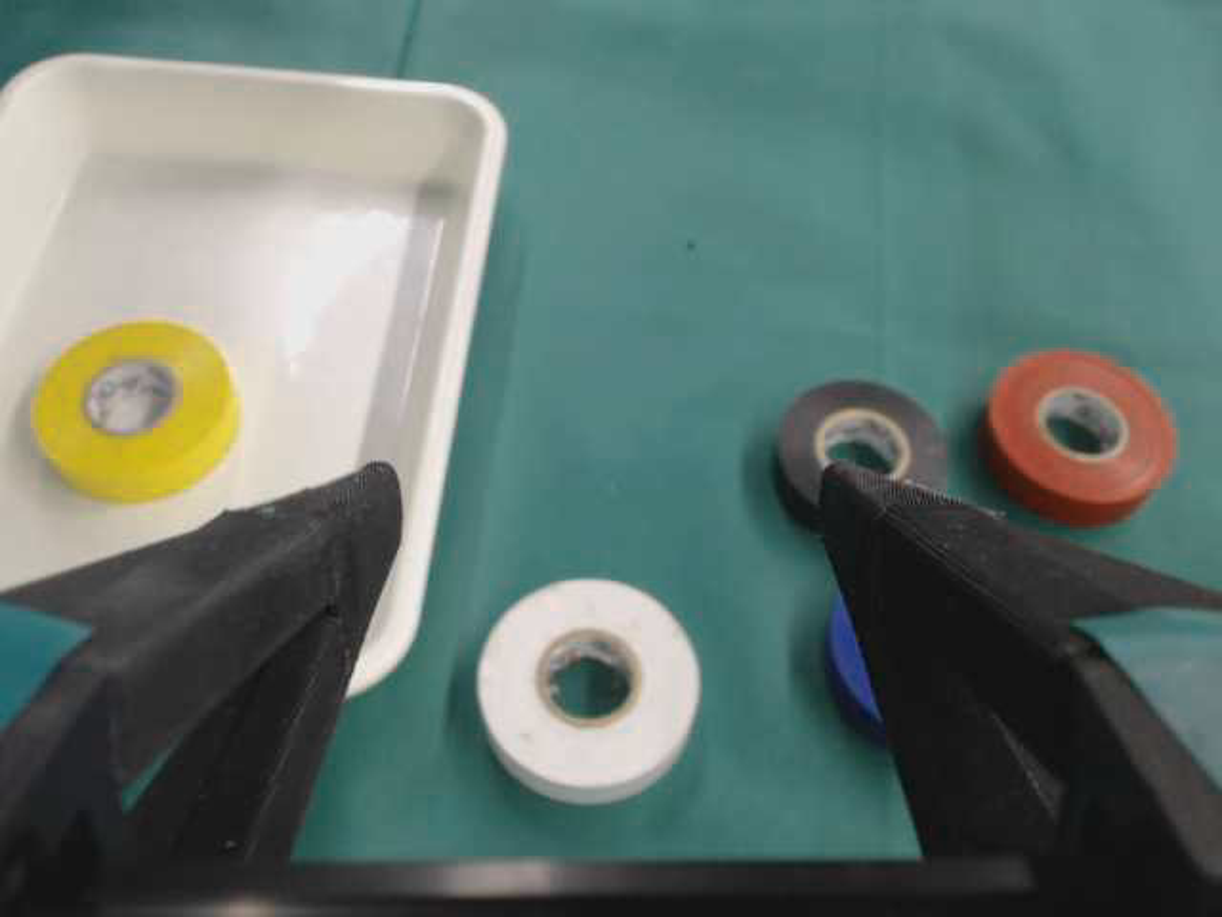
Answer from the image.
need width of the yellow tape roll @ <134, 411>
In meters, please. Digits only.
0.074
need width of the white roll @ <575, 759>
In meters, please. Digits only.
0.075
